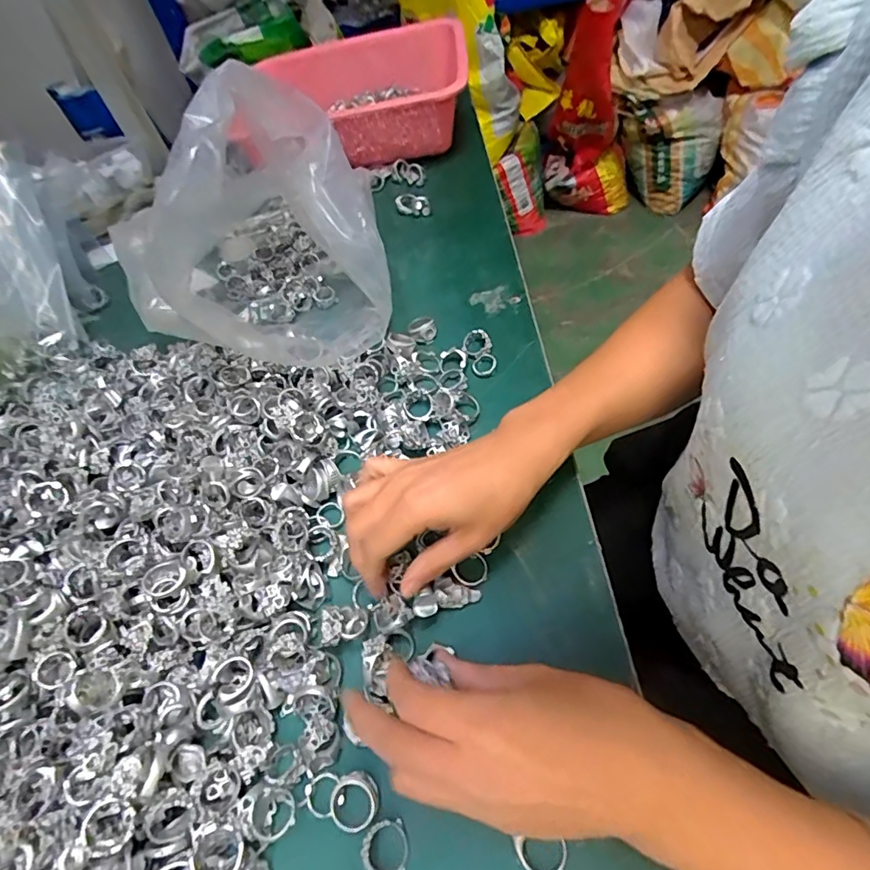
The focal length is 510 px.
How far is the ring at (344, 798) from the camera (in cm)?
26.8
